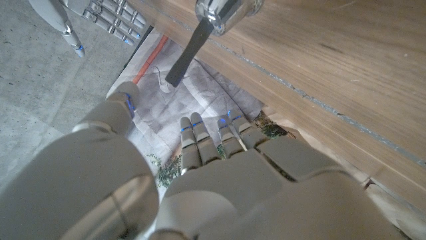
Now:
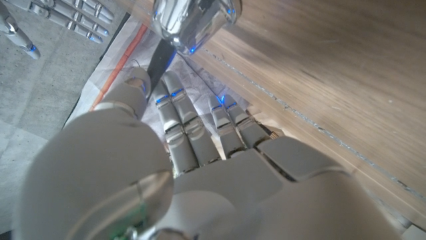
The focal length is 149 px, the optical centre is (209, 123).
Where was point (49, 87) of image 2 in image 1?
[80, 90]
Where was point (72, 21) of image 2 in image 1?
[112, 25]
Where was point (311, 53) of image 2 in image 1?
[331, 22]
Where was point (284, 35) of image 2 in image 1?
[306, 9]
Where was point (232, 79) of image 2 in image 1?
[249, 77]
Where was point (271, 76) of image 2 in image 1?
[290, 60]
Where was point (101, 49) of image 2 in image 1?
[126, 58]
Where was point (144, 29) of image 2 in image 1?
[165, 39]
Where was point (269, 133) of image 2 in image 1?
[285, 133]
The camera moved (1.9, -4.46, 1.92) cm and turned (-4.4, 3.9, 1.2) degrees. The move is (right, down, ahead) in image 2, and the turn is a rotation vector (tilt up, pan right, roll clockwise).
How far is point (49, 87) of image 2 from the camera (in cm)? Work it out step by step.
Match in image 1: (80, 90)
Lens distortion: small
Without the rotation = (80, 90) rotated by (4.4, -3.9, -1.2) degrees = (57, 78)
Disparity in y = 78 − 87 = -9 px, too small to triangulate
Estimated depth ≈ 72.6 cm
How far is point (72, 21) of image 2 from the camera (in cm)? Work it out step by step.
Match in image 1: (112, 25)
Lens distortion: small, but non-square pixels can throw off triangulation
Estimated depth ≈ 29.5 cm
